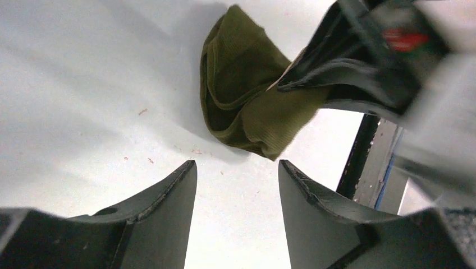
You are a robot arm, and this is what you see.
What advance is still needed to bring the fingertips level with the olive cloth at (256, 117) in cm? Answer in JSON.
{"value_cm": 4.9}
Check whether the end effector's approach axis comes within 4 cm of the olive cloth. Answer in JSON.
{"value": true}
